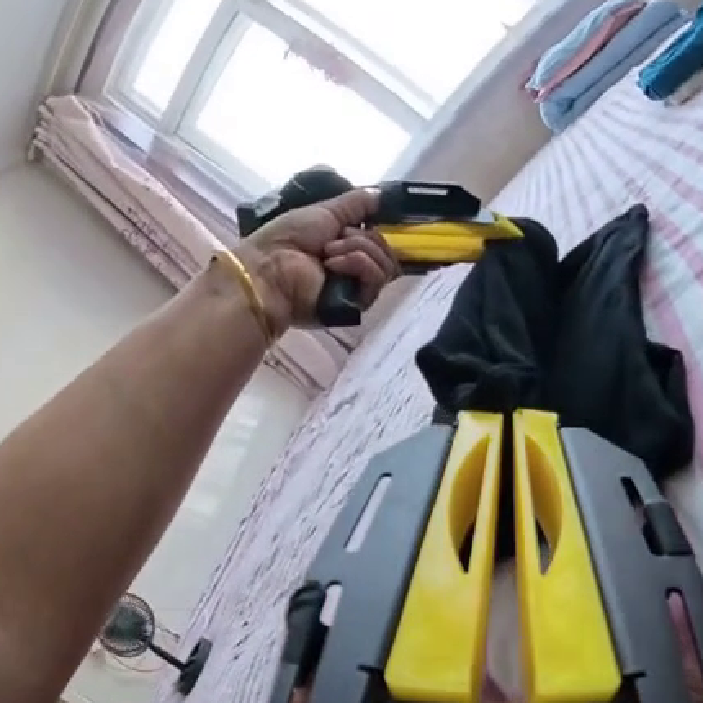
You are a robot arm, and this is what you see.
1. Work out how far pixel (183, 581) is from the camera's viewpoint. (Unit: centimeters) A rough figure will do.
229 cm
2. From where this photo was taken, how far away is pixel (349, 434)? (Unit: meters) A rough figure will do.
1.56 m
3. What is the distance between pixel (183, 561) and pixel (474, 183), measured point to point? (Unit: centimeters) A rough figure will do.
276 cm
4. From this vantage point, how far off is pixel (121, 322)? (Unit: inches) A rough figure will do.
131 in
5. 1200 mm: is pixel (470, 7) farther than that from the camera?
Yes
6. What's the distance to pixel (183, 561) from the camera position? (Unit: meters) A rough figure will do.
2.37 m
